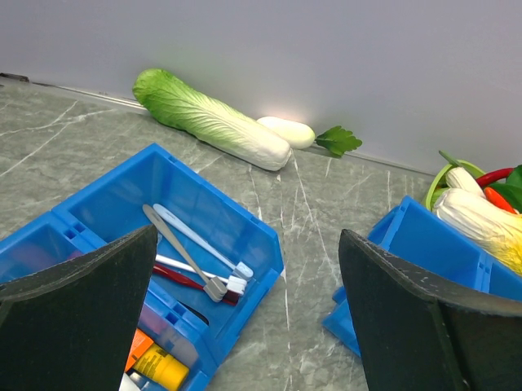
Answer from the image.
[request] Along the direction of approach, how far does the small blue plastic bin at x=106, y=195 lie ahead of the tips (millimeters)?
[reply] Approx. 163mm.
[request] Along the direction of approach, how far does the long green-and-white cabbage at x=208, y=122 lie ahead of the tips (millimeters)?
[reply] Approx. 377mm.
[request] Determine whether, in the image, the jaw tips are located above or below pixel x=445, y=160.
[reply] The jaw tips appear below pixel x=445, y=160 in the image.
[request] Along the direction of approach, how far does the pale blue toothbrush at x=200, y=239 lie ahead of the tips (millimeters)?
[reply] Approx. 174mm.
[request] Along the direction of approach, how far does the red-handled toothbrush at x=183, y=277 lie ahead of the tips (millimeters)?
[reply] Approx. 109mm.
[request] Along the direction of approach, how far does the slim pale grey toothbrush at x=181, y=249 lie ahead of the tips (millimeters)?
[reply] Approx. 148mm.
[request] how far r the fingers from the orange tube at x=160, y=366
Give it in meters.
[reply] The fingertips are 0.279m from the orange tube at x=160, y=366.
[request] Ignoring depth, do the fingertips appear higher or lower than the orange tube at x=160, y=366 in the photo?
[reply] The fingertips are higher in the photo.
